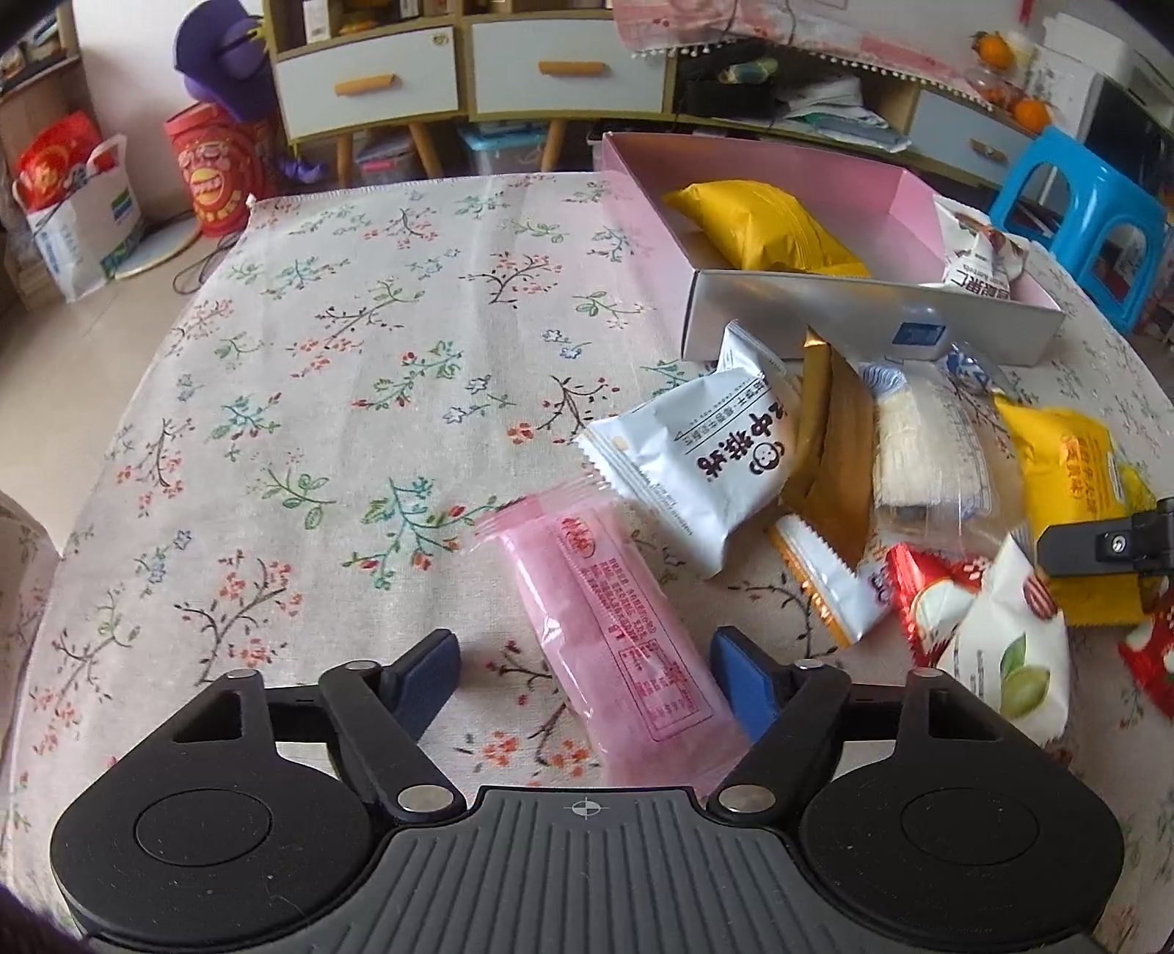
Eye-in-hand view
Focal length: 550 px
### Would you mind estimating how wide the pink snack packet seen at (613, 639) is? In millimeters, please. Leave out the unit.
35

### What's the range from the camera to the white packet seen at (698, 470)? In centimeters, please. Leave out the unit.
17.1

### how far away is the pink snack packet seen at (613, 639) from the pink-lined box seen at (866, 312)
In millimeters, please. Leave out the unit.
188

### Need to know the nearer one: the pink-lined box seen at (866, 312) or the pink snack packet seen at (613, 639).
pink snack packet

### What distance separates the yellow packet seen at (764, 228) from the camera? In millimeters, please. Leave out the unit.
236

